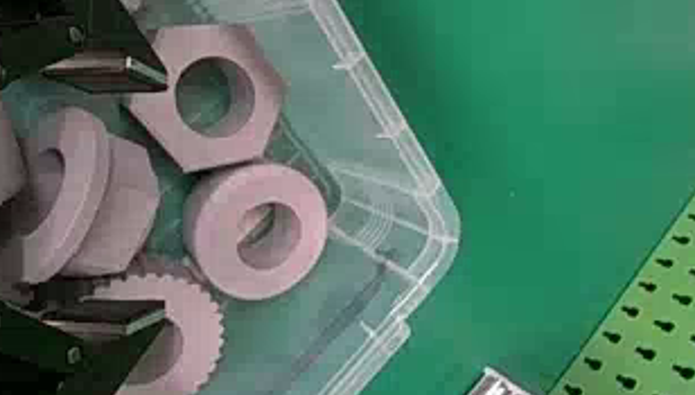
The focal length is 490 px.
How far does the point at 183,89 sit from the point at 308,285 (cm)? Format: JSON Answer: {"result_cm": 17.0}
What's the camera depth reading for the point at 585,41 (cm)? Format: JSON Answer: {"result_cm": 55.5}
Tell which is farther away: the point at 183,89 or the point at 125,233. Format: JSON Answer: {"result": "point at 183,89"}
how much deeper in the frame is the point at 308,285 than the point at 224,190
[cm] Format: JSON Answer: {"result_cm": 5.4}
How far does the point at 373,129 lie from the point of view of this shot (cm)? Format: JSON Answer: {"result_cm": 28.5}
